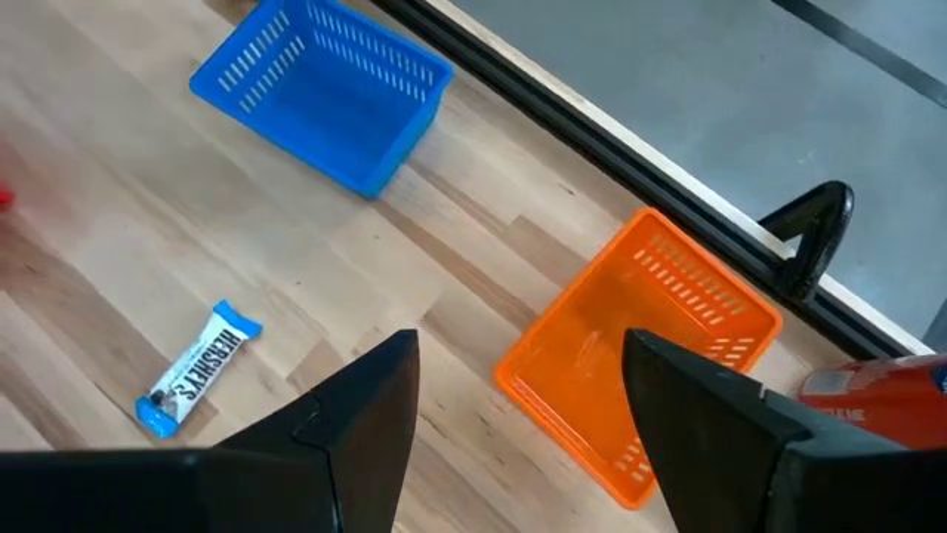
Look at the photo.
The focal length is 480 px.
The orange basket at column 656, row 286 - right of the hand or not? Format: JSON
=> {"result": true}
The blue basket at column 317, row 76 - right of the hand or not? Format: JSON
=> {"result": false}
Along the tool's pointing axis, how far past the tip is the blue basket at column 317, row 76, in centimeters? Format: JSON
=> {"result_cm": 33.0}
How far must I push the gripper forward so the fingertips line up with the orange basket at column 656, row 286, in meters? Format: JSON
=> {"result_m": 0.234}
